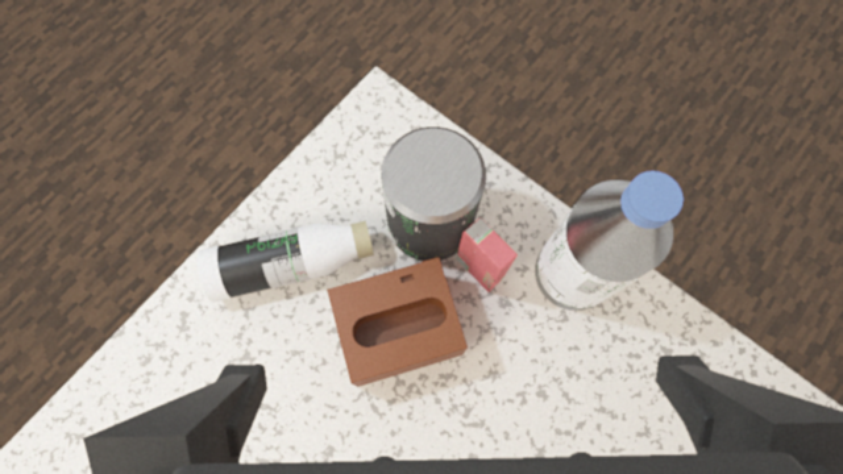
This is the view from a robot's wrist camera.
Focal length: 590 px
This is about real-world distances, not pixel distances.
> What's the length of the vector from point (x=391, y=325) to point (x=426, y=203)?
~113 mm
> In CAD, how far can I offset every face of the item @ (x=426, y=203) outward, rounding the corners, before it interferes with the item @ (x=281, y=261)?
~17 mm
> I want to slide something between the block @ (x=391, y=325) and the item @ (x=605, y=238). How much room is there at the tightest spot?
~79 mm
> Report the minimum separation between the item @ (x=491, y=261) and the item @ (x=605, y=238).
~28 mm
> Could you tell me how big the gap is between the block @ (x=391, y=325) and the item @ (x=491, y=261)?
~21 mm
